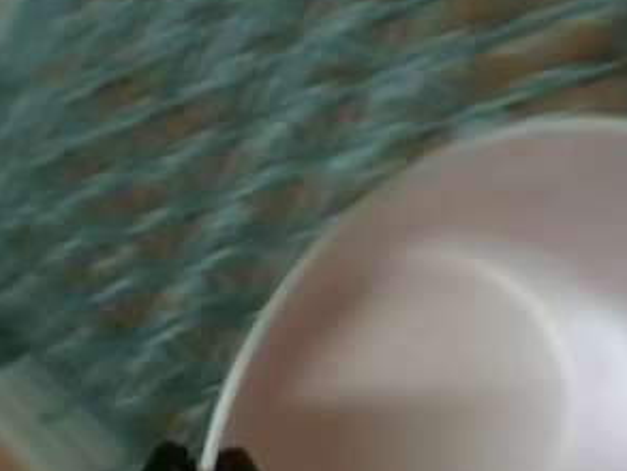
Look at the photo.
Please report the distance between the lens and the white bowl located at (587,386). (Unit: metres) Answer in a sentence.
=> The white bowl located at (587,386) is at a depth of 0.144 m.
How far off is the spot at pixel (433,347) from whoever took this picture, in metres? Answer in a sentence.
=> Along the camera's viewing axis, the spot at pixel (433,347) is 0.137 m out.
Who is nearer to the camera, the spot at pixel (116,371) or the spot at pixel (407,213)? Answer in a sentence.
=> Looking at the spot at pixel (116,371) and the spot at pixel (407,213), the camera sits closer to the spot at pixel (407,213).
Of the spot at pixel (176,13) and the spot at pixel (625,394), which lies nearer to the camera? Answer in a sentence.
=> Depth-wise, of the spot at pixel (176,13) and the spot at pixel (625,394), the nearer is the spot at pixel (625,394).
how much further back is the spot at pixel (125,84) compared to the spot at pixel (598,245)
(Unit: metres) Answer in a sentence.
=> The range offset of the spot at pixel (125,84) beyond the spot at pixel (598,245) is 0.314 m.
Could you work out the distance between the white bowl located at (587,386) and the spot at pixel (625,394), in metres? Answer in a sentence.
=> In the real scene, the white bowl located at (587,386) and the spot at pixel (625,394) are separated by 0.007 m, point to point.
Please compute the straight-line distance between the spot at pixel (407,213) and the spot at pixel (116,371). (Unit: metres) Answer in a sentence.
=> Taking depth into account, the spot at pixel (407,213) and the spot at pixel (116,371) are 0.340 m apart.
